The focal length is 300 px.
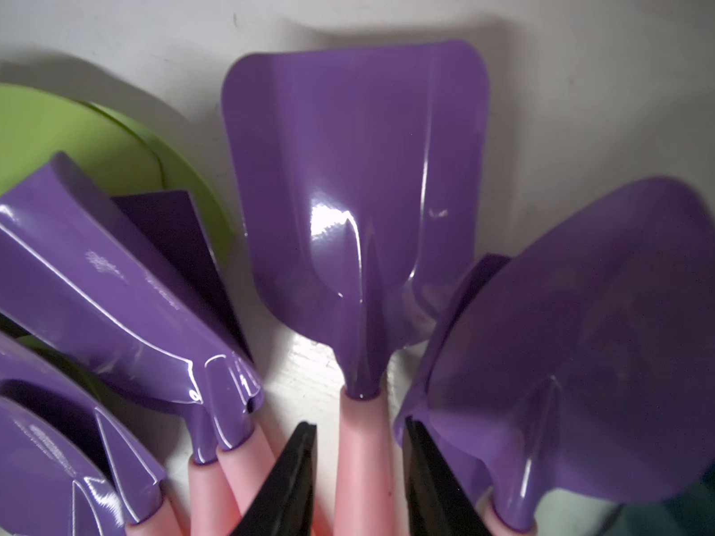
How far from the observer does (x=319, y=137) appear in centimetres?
7.9

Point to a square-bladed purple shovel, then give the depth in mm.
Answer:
(358, 208), 84 mm

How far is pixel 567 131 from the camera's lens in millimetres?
90

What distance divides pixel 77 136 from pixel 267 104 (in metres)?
0.057

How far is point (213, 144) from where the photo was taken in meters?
0.099

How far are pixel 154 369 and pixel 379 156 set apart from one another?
0.321 feet

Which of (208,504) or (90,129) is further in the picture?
(208,504)

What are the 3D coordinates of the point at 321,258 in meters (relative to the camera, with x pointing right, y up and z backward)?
(-0.011, 0.003, -0.091)

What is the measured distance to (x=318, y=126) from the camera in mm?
78

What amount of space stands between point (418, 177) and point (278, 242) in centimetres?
4.5

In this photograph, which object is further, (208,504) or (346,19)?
(208,504)

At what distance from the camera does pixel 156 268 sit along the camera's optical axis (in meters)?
0.082

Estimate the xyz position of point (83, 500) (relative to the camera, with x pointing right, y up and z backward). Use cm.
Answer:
(-12.2, -9.6, -13.3)

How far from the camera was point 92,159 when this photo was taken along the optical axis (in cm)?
8.8

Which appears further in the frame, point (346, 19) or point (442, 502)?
point (346, 19)

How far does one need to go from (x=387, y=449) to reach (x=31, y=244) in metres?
0.109

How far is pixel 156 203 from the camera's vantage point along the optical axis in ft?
0.272

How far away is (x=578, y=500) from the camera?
124 mm
